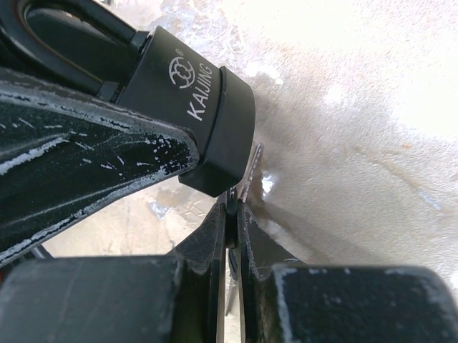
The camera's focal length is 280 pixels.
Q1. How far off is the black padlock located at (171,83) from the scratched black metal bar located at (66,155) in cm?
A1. 4.1

